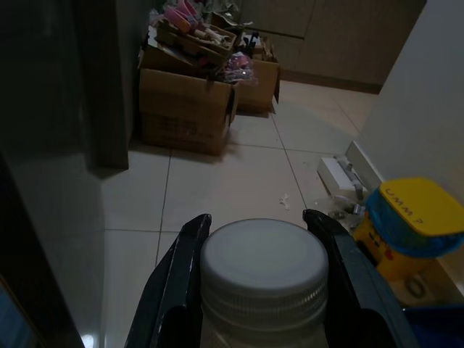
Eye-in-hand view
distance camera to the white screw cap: 7.4 centimeters
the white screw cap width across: 3.1 centimeters
